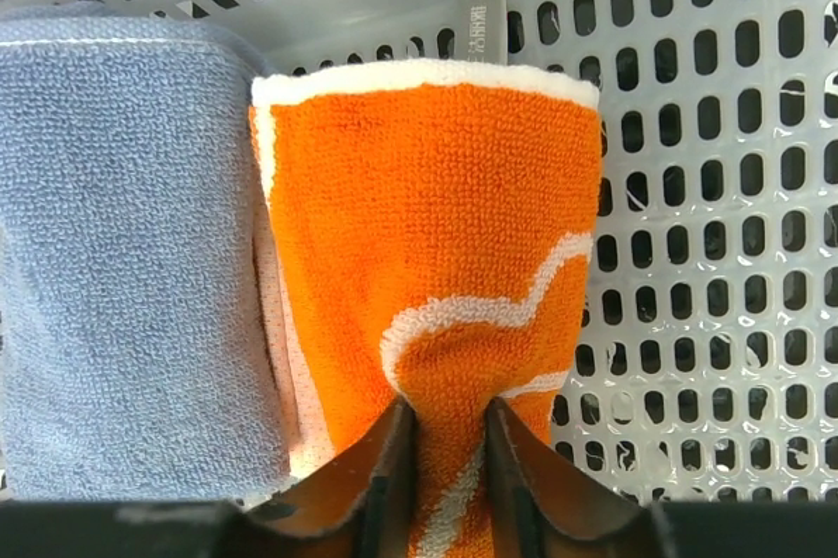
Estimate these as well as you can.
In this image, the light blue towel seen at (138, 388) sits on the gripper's left.
